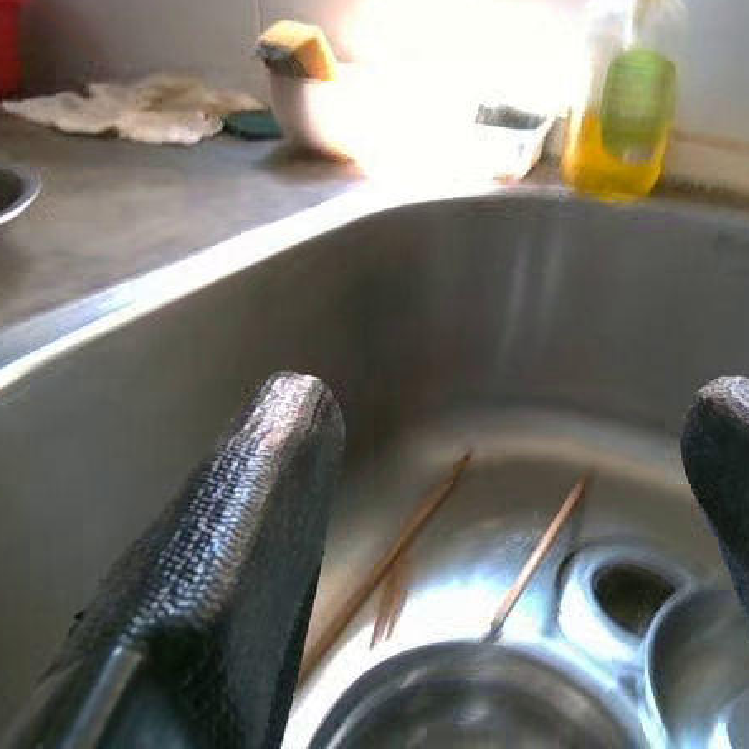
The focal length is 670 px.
object width the sponge (cm) = 3.7
depth reading for the sponge (cm) = 46.0
